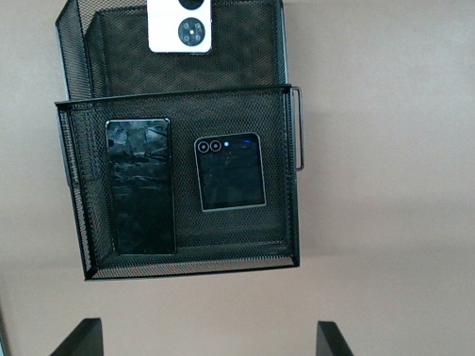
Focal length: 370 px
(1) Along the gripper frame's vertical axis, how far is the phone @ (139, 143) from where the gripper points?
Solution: Up: 9.1 cm
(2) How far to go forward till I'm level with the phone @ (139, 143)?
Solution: Approximately 25.2 cm
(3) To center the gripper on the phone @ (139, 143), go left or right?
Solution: Left
